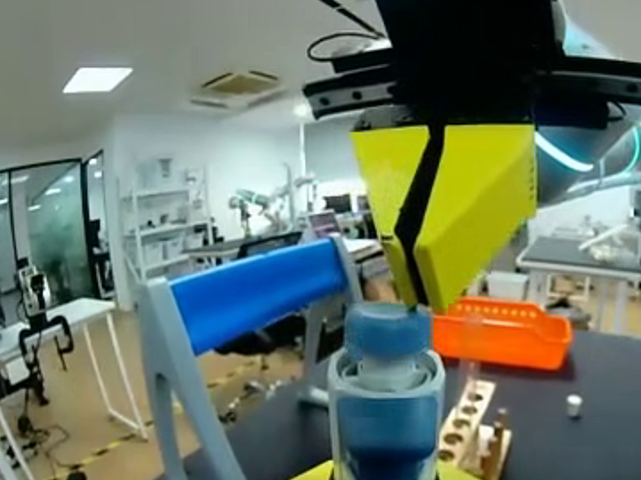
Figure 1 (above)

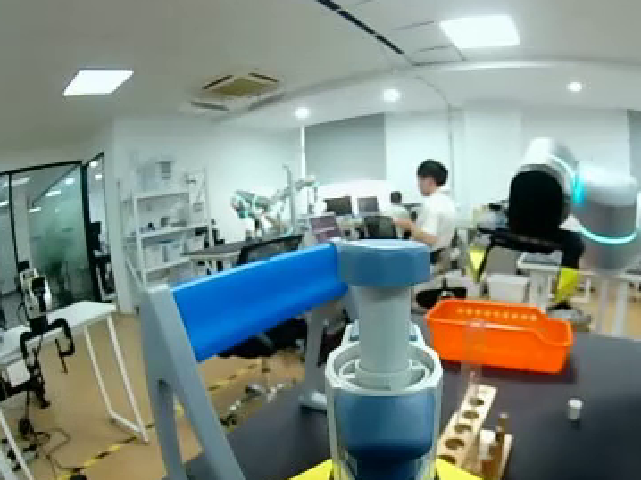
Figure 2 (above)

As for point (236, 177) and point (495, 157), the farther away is point (236, 177).
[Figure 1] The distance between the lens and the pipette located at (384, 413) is 0.08 m.
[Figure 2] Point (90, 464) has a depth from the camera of 1.47 m.
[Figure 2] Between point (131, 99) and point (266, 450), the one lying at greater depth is point (131, 99).
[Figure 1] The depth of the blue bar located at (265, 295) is 0.38 m.
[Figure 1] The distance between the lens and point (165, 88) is 3.96 m.
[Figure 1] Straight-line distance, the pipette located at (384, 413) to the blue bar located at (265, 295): 0.31 m.
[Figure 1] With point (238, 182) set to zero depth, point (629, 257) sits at -4.39 m.
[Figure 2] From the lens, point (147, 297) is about 0.29 m away.
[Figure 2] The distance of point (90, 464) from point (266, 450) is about 1.74 m.
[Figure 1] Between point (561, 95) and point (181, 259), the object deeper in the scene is point (181, 259).
